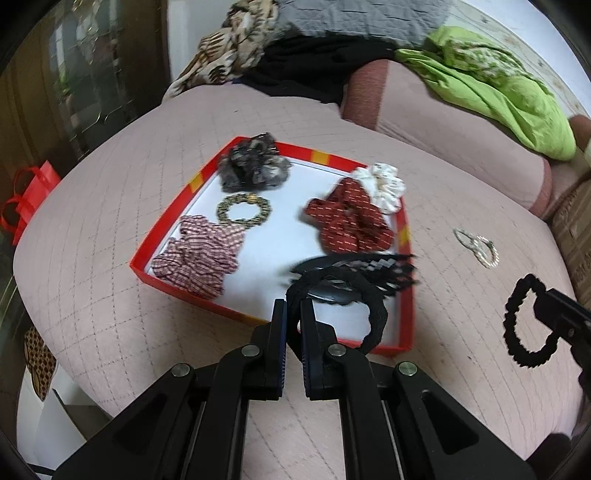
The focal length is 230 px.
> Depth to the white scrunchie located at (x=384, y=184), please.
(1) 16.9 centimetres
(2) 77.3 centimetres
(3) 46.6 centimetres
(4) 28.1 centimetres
4
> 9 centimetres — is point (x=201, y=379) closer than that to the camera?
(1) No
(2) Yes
2
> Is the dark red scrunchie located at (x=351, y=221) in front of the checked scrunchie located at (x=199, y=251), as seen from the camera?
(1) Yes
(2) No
2
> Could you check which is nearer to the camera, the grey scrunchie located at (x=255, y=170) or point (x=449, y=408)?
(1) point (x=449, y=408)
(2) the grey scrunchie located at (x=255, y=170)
1
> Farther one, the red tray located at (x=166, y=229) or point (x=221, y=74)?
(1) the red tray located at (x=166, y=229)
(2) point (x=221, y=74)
2
